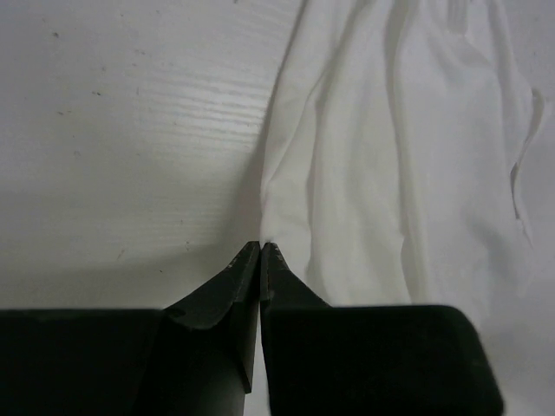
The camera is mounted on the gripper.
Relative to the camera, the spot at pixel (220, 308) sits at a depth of 77mm.
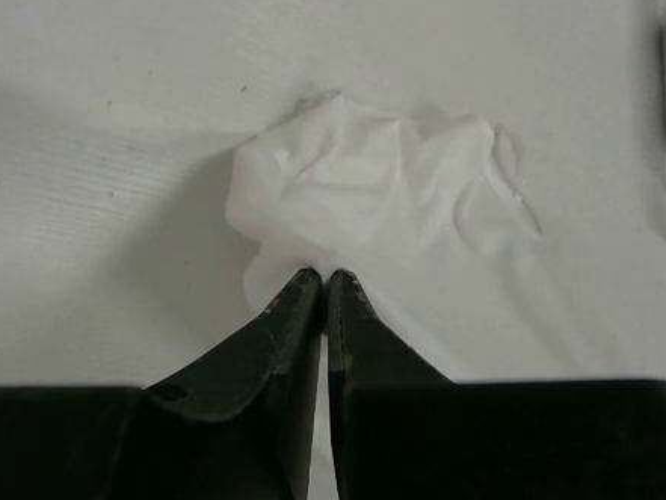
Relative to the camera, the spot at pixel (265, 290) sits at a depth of 324mm.
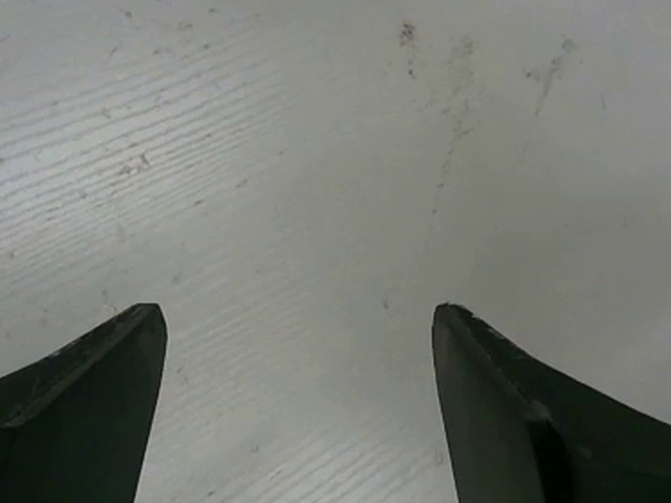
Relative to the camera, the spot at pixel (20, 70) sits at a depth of 212mm.
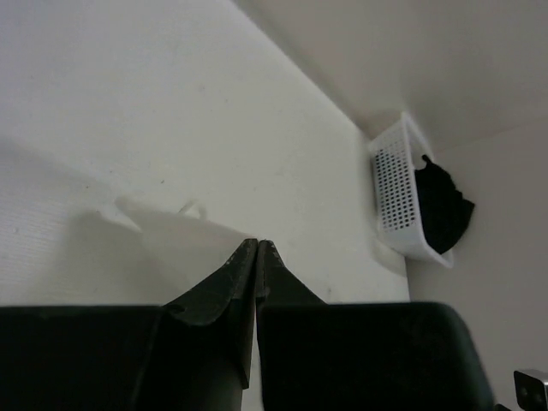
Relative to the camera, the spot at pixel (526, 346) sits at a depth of 695mm.
